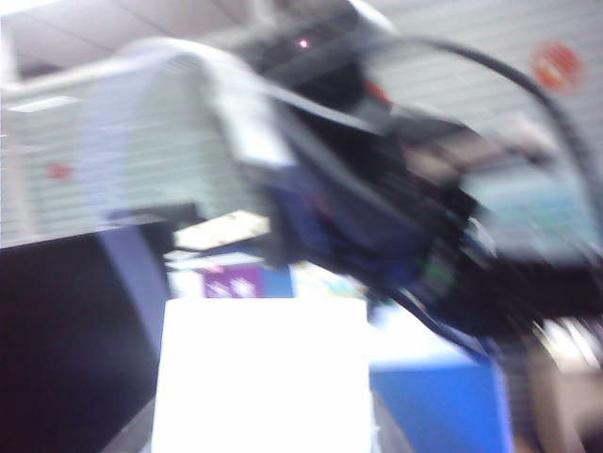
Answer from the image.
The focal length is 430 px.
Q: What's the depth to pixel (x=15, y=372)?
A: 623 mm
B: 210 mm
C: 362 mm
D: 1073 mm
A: C
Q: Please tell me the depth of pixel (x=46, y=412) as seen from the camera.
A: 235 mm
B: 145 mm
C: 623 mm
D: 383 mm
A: D
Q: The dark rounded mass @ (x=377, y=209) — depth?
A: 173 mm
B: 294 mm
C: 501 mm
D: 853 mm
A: A
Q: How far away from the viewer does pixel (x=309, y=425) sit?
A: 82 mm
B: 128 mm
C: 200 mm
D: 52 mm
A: A
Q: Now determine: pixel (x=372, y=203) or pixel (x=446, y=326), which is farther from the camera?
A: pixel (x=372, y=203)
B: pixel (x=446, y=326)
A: B
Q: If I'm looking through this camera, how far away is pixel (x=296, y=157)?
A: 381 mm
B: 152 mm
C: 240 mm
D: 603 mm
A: B
